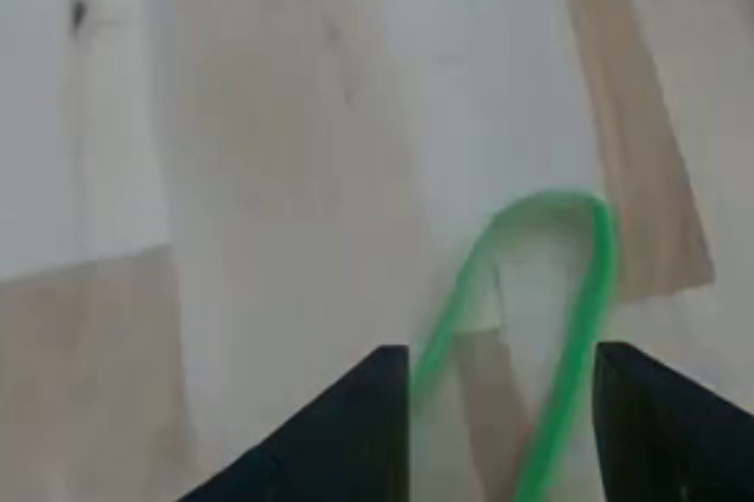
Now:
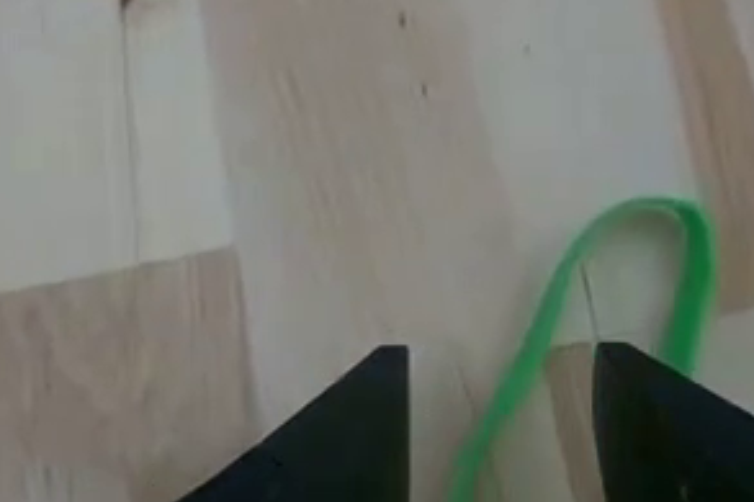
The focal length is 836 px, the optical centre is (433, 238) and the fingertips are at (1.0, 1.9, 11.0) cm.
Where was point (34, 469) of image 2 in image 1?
out of view
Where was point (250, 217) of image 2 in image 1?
[186, 218]
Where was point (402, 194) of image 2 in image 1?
[326, 193]
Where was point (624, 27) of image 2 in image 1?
[536, 33]
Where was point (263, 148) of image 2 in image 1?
[200, 154]
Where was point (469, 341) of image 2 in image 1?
[384, 330]
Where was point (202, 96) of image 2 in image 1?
[144, 108]
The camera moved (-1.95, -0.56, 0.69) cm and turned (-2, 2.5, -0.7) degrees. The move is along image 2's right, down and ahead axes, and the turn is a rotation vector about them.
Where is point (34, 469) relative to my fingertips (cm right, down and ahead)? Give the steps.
In image 1: out of view, so can't triangulate
Depth by eye ≈ 12.8 cm
Right of the camera = (x - centre x) · depth / focal length = (34 - 433) · 12.8 / 836 = -6.1 cm
Down from the camera = (y - centre y) · depth / focal length = (469 - 238) · 12.8 / 836 = 3.5 cm
Offset = (right, down, depth) - fingertips = (-6.1, 3.5, 12.8) - (1.0, 1.9, 11.0) = (-7.1, 1.6, 1.8) cm
If I closed now, would that point be between the fingertips? no
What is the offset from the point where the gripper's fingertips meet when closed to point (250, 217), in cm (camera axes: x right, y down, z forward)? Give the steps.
In image 1: (186, 218)
Lens distortion: small
Corrected for the turn = (186, 218) rotated by (2, -2.5, 0.7) degrees = (146, 185)
Disparity in x = 146 - 250 = -104 px
Pixels from centre = 146 - 433 = -287 px
Depth = (focal length · move right - pixels from centre · move ahead) / disparity = (836 · (-1.95) - (-287) · 0.69) / (-104) = (-1630.2 - (-198.03)) / (-104) = -1432.17 / (-104) = 13.8 cm
Right of the camera = (x - centre x) · depth / focal length = (250 - 433) · 13.8 / 836 = -3.0 cm
Down from the camera = (y - centre y) · depth / focal length = (217 - 238) · 13.8 / 836 = -0.3 cm
Offset = (right, down, depth) - fingertips = (-3.0, -0.3, 13.8) - (1.0, 1.9, 11.0) = (-4.0, -2.2, 2.8) cm
If I closed now, would that point be between the fingertips? no
